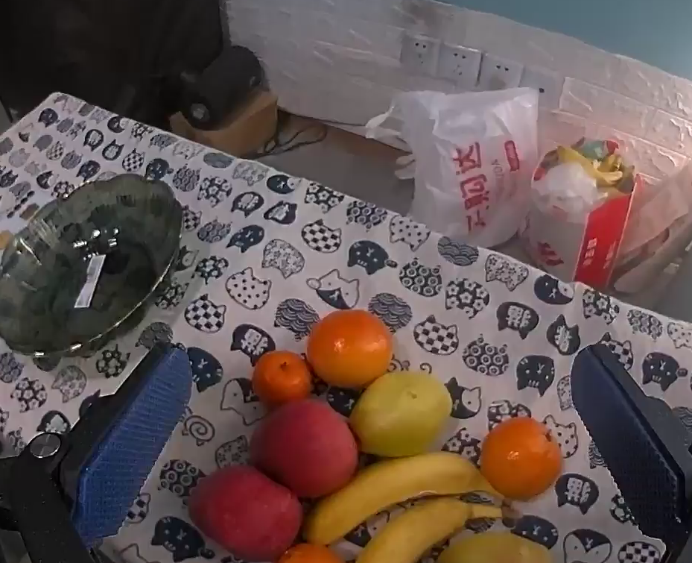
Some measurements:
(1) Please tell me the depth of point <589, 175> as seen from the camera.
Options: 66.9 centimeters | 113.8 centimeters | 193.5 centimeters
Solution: 66.9 centimeters
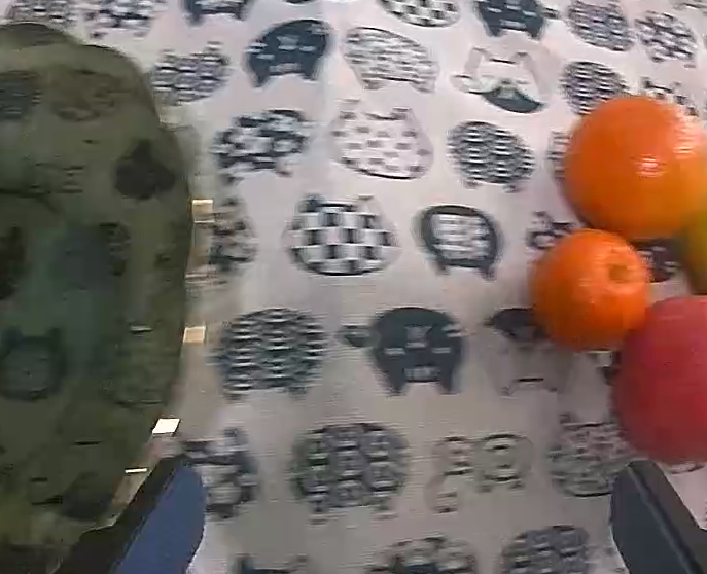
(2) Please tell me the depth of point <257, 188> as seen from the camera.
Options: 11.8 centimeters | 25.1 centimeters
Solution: 25.1 centimeters
